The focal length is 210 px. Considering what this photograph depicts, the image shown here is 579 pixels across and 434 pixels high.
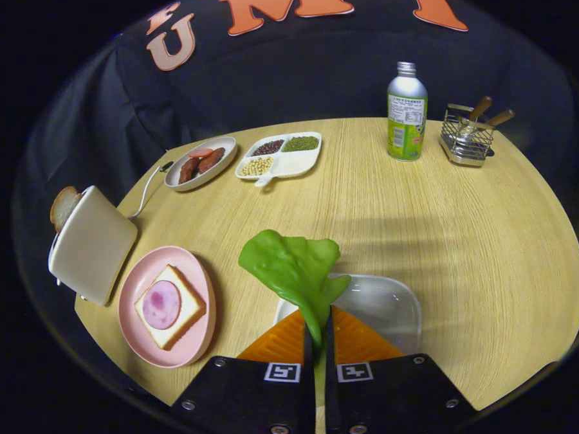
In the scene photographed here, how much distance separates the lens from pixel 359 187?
290mm

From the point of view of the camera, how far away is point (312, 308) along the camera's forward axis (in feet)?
0.38

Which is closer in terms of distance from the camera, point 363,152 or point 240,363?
point 240,363

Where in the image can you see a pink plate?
(137, 285)

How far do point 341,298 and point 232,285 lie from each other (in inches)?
5.18

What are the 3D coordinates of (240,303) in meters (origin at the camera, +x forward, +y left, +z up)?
(0.219, 0.059, -0.111)

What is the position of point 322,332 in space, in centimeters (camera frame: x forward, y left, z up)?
(10.5, -1.7, -7.8)

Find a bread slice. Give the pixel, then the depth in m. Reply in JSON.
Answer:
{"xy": [186, 313], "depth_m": 0.194}

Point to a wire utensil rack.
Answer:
(469, 137)

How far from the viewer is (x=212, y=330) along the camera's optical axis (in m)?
0.18

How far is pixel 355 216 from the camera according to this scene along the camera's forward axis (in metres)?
0.26

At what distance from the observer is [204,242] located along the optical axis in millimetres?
306

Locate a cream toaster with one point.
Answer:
(93,243)

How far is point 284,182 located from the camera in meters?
0.35

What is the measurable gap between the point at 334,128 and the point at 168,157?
615 millimetres

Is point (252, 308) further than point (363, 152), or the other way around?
point (363, 152)

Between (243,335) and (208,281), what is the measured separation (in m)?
0.08

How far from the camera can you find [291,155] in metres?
0.37

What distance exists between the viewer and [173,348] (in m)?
0.18

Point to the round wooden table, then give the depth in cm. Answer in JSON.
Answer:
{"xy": [450, 227], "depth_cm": 20.2}

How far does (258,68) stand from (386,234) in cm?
66.1

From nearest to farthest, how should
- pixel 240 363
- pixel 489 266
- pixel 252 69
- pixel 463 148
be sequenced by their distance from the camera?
pixel 240 363
pixel 489 266
pixel 463 148
pixel 252 69

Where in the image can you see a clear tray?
[391, 304]
